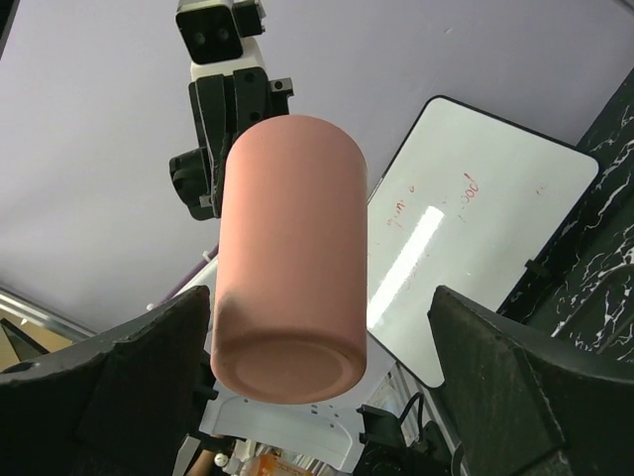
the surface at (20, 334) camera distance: 0.65 m.
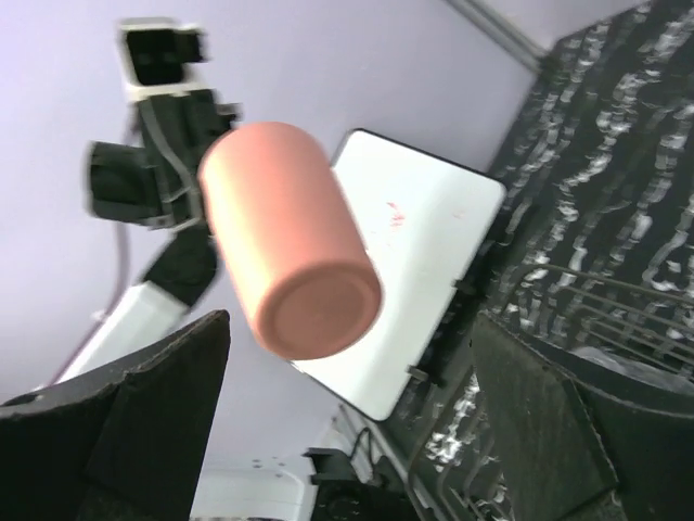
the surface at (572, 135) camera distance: 0.61 m.
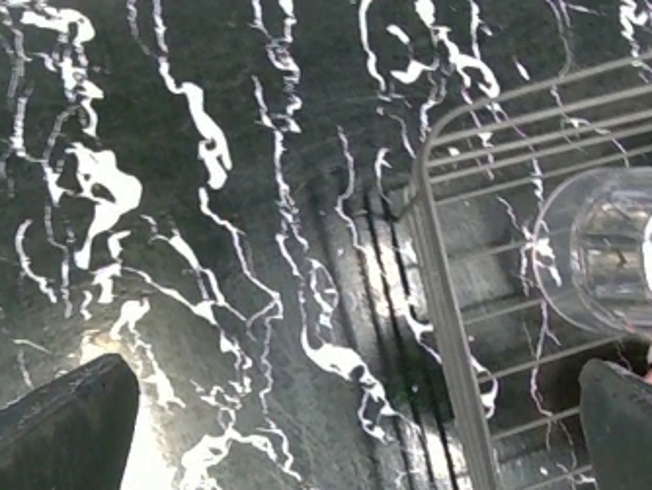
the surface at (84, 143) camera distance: 0.37 m.
